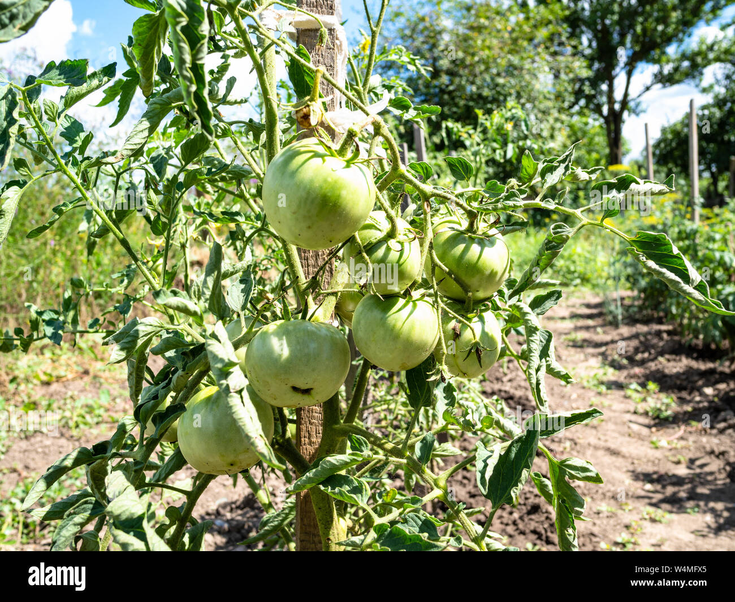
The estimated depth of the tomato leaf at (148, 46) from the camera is 54.8 cm.
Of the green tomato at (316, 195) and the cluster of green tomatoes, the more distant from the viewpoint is the cluster of green tomatoes.
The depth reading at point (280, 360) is 60.3 cm.
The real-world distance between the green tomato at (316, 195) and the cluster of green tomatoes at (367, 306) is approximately 12.1 cm.
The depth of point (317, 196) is 55.2 cm.
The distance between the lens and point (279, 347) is 60.7 cm.
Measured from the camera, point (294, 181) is 55.6 cm away.
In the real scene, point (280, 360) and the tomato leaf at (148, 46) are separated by 24.6 cm, point to point.
